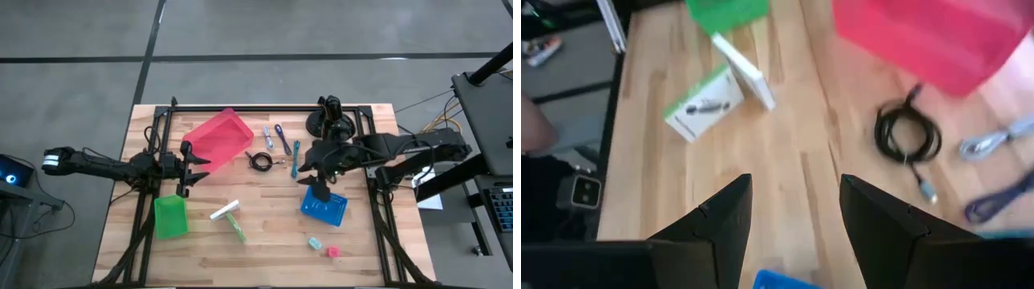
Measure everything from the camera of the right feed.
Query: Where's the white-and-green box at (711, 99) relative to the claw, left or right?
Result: Left
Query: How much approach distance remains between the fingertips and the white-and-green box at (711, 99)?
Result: About 0.284 m
